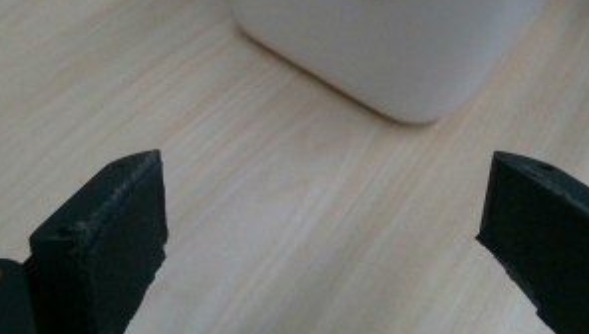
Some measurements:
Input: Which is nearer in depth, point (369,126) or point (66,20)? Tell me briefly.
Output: It looks like point (369,126) is nearer.
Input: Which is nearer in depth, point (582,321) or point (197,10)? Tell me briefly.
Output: It looks like point (582,321) is nearer.
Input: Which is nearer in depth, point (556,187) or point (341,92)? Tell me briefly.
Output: It looks like point (556,187) is nearer.
